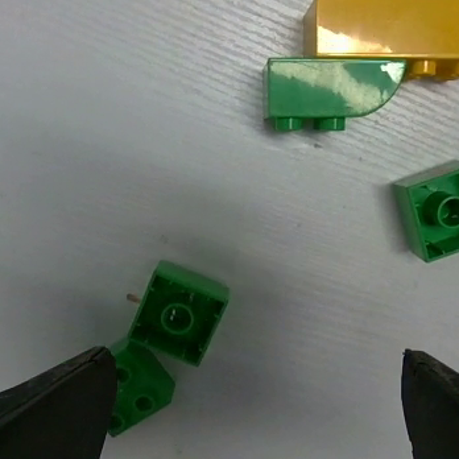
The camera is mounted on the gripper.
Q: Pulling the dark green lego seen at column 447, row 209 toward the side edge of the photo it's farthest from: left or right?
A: left
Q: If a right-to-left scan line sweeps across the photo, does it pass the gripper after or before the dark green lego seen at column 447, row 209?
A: after
